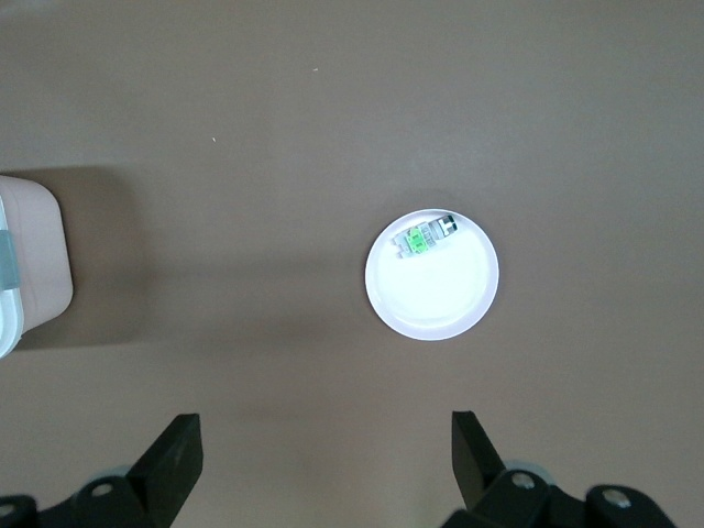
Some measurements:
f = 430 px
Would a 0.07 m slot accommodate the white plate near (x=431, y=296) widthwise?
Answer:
Nope
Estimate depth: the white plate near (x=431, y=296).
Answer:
Approx. 60.9 cm
